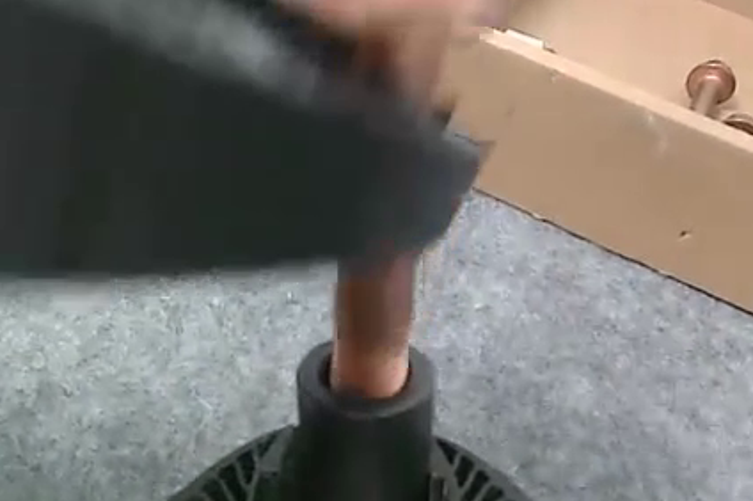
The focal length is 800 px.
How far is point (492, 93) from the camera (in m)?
0.278
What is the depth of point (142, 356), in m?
0.257
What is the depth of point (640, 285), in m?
0.301
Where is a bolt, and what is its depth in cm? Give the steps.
Position in the image: (711, 80)
Edges: (691, 99), (729, 68)
Apparent size = √((729 - 691)² + (99 - 68)²) = 49 px
True size ≈ 2.1 cm
Distance from the camera = focal length × true size / apparent size = 800 × 2.1 / 49 = 34.3 cm
